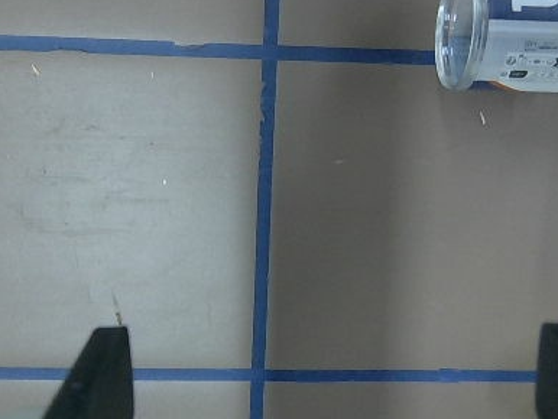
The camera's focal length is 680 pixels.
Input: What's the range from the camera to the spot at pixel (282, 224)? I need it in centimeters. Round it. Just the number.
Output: 48
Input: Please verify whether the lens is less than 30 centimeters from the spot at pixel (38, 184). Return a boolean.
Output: False
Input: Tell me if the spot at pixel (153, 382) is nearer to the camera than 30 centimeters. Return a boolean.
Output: False
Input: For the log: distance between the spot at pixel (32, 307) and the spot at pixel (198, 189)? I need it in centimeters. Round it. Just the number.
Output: 15
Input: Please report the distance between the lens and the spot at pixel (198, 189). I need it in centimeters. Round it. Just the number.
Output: 47
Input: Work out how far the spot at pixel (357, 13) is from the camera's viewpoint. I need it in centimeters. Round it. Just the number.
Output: 45
